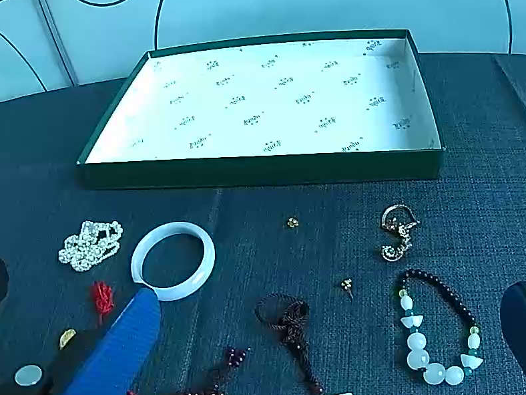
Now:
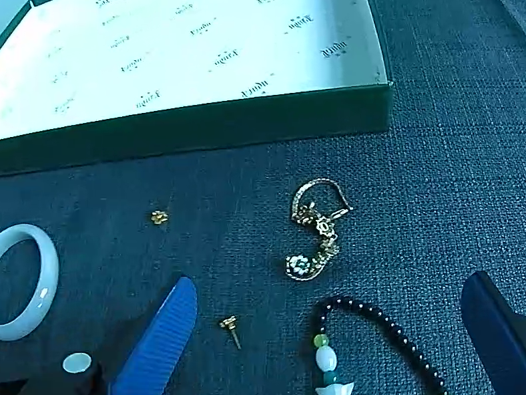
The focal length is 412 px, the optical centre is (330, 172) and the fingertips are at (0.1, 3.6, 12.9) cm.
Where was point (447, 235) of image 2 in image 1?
[475, 240]
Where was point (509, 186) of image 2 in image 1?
[513, 214]
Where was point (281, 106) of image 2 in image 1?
[370, 159]
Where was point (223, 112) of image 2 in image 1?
[331, 160]
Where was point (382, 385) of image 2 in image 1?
[438, 319]
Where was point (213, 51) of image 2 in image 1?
[315, 117]
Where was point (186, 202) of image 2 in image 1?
[304, 214]
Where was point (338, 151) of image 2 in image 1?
[408, 189]
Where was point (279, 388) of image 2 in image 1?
[377, 321]
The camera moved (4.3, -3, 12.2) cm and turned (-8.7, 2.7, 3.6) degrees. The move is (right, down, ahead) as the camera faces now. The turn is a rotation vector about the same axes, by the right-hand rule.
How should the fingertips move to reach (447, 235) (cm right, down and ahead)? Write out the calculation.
Match in image 1: (475, 240)
Lens distortion: small
Without the rotation = (475, 240) rotated by (8.7, -2.7, -3.6) degrees = (454, 168)
Disparity in y = 168 - 235 = -67 px
Pixels from centre = 168 - 172 = -4 px
Depth = (focal length · move down - pixels from centre · move ahead) / disparity = (412 · (-3) - (-4) · 12.2) / (-67) = (-1236 - (-48.8)) / (-67) = -1187.2 / (-67) = 17.7 cm
Right of the camera ≈ 5.3 cm
Down from the camera ≈ 2.8 cm
Offset = (right, down, depth) - fingertips = (5.3, 2.8, 17.7) - (0.1, 3.6, 12.9) = (5.2, -0.8, 4.8) cm
Would closing now pinch that exact spot? no
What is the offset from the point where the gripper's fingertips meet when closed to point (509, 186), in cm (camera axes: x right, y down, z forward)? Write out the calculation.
Match in image 1: (513, 214)
Lens distortion: large, but it has little effect on this depth
Without the rotation = (513, 214) rotated by (8.7, -2.7, -3.6) degrees = (490, 140)
Disparity in y = 140 - 186 = -46 px
Pixels from centre = 140 - 172 = -32 px
Depth = (focal length · move down - pixels from centre · move ahead) / disparity = (412 · (-3) - (-32) · 12.2) / (-46) = (-1236 - (-390.4)) / (-46) = -845.6 / (-46) = 18.4 cm
Right of the camera ≈ 8.6 cm
Down from the camera ≈ 0.7 cm
Offset = (right, down, depth) - fingertips = (8.6, 0.7, 18.4) - (0.1, 3.6, 12.9) = (8.5, -2.9, 5.5) cm
Would closing now pinch that exact spot? no
